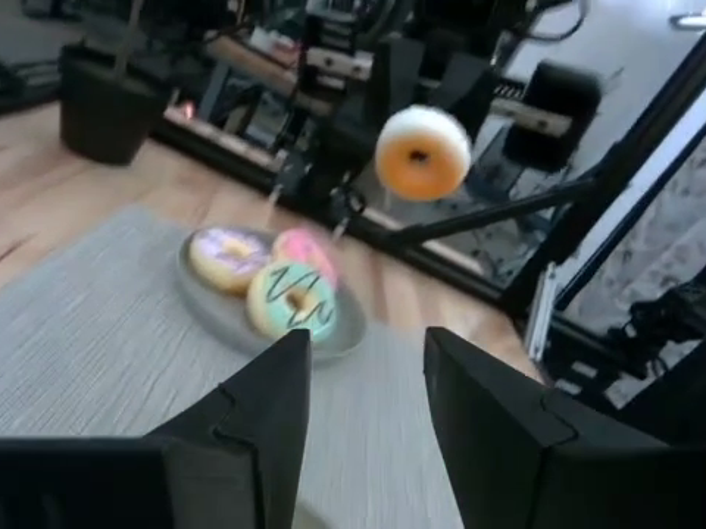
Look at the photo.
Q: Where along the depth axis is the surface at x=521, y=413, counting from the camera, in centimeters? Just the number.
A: 6.7
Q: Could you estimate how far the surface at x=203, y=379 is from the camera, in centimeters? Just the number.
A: 33.7
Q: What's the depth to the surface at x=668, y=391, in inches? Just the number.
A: 82.7
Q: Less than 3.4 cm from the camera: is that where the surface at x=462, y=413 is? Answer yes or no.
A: No
